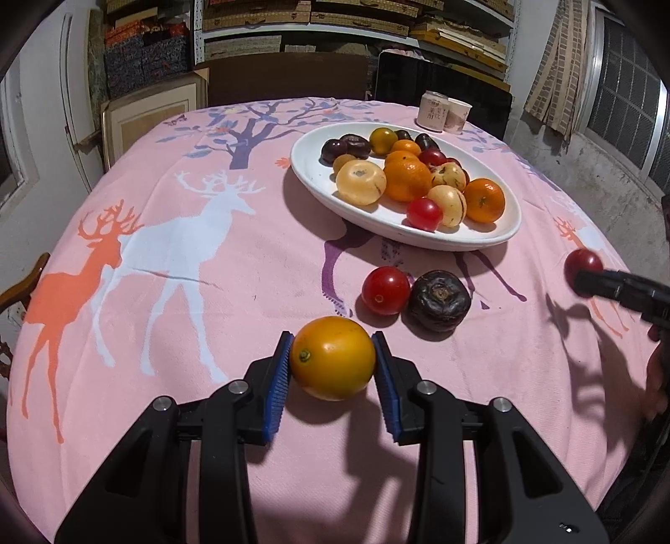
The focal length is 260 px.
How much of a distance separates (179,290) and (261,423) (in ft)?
0.42

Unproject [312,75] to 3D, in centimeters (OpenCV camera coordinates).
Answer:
(-9.6, -101.9, 101.7)

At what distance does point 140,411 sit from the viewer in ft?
0.32

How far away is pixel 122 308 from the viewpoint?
13.8 centimetres

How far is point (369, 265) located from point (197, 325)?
12.5 cm

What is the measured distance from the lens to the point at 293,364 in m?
0.10

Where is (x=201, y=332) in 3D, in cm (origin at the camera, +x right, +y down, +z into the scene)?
(-7.6, 3.4, 13.5)

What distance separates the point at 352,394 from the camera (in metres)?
0.10

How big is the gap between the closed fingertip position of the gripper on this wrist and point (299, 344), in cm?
3.3

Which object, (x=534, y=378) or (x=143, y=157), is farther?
(x=143, y=157)

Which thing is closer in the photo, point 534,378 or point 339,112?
point 534,378

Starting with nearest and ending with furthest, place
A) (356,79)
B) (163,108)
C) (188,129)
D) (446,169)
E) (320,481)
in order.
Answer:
(320,481), (446,169), (188,129), (163,108), (356,79)

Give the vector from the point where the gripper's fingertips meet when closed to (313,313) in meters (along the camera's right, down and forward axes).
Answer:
(-0.011, -0.012, 0.026)

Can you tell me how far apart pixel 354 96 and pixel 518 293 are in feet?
4.48

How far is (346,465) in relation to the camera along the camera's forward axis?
9.9 centimetres

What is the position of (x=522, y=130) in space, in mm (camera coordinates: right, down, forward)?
(1308, -995, 1179)

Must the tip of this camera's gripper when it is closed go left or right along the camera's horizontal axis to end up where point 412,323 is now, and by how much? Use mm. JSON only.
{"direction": "right", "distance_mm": 52}

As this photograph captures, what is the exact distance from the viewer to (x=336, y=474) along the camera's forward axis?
95 millimetres

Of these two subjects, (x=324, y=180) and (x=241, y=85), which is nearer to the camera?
(x=324, y=180)

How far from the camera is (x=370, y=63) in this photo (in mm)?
1011

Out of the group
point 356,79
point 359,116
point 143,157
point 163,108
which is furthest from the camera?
point 356,79

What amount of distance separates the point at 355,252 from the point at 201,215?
136 millimetres

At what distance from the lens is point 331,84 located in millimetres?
1068

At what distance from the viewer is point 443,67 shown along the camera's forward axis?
38.20 inches

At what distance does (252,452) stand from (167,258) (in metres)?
0.15

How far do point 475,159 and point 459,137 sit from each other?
26.1 cm

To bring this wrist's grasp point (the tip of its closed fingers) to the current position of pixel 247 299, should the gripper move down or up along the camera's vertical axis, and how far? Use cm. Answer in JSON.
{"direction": "up", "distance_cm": 2.0}
